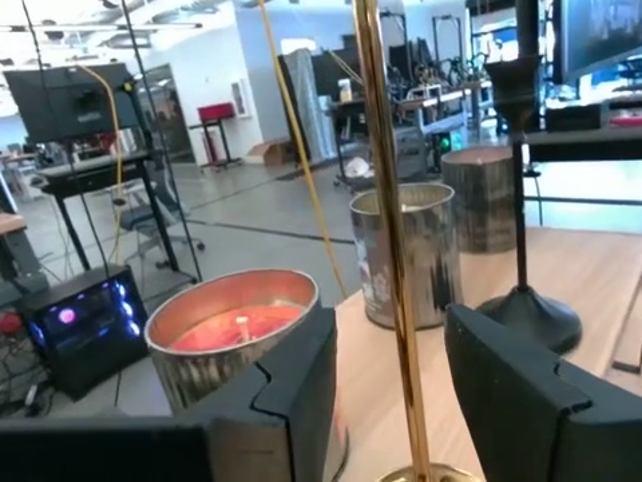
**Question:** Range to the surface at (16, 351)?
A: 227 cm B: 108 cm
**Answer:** A

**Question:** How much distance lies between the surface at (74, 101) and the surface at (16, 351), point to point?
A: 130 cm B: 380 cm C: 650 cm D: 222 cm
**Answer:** A

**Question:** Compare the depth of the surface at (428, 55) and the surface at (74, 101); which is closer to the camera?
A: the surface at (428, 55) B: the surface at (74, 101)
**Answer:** B

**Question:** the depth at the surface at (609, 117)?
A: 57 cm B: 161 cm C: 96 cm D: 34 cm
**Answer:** C

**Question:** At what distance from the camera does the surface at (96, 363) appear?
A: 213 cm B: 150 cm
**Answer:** A

